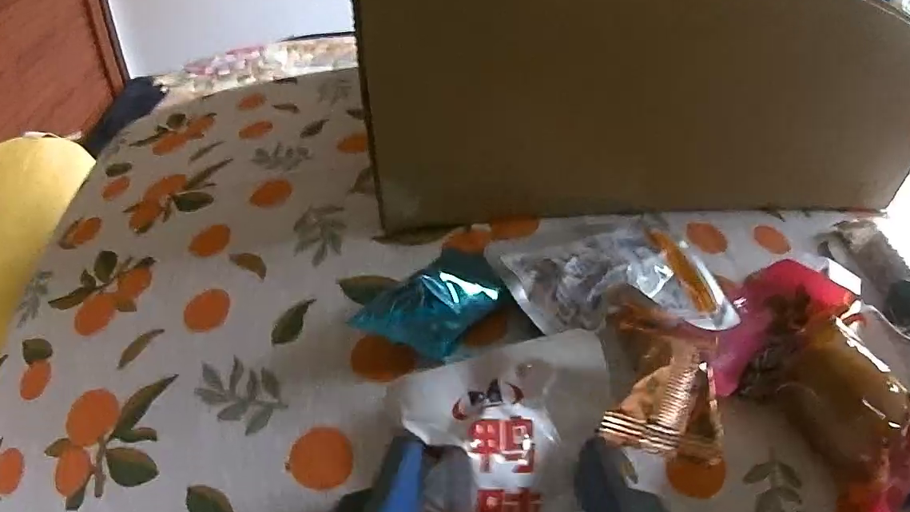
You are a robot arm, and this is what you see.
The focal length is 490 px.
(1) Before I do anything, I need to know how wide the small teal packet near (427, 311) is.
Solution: My estimate is 0.024 meters.
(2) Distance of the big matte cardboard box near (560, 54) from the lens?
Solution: Estimated at 0.138 meters.
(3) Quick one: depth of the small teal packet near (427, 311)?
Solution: Approximately 0.142 meters.
